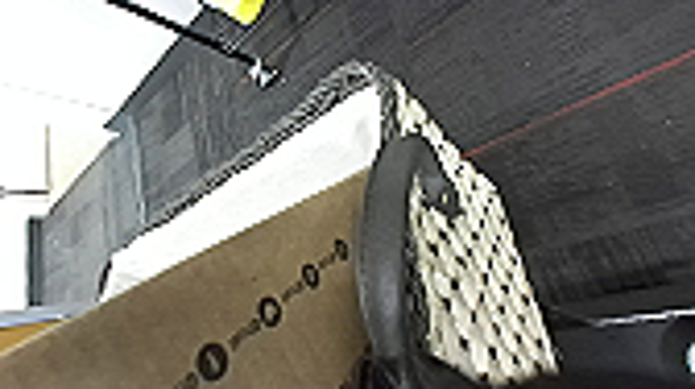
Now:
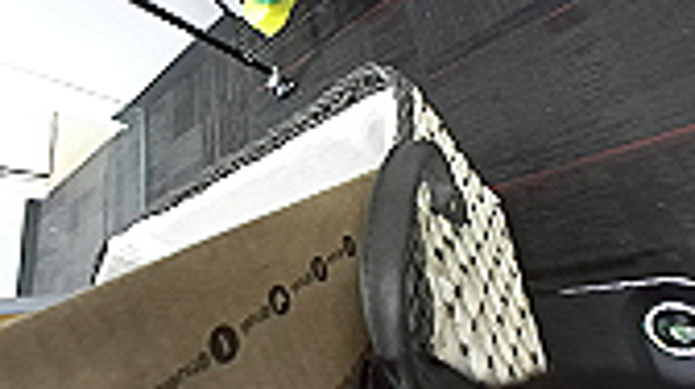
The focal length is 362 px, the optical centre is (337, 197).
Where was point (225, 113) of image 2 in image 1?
[213, 109]
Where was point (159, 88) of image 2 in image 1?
[146, 92]
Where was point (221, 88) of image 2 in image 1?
[206, 84]
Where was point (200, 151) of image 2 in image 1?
[192, 150]
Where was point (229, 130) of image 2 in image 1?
[218, 125]
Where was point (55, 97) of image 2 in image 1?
[47, 110]
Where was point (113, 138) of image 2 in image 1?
[106, 147]
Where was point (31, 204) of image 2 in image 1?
[32, 224]
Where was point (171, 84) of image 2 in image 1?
[158, 87]
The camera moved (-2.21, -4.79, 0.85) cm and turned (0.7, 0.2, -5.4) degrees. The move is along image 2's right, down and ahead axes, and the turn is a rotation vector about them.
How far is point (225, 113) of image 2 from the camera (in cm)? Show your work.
In image 1: (213, 109)
Lens distortion: small
With the camera's turn undone = (213, 109) rotated by (-0.7, -0.2, 5.4) degrees = (221, 102)
Parallax in y = 102 - 113 = -11 px
Pixels from centre = 102 - 197 = -95 px
Depth = (focal length · move down - pixels from centre · move ahead) / parallax = (362 · (-4.79) - (-95) · 0.85) / (-11) = (-1733.98 - (-80.75)) / (-11) = -1653.23 / (-11) = 150.3 cm
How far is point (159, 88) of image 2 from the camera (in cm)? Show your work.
In image 1: (146, 92)
Lens distortion: small
With the camera's turn undone = (146, 92) rotated by (-0.7, -0.2, 5.4) degrees = (156, 79)
Parallax in y = 79 - 88 = -9 px, too small to triangulate
Depth ≈ 177.5 cm
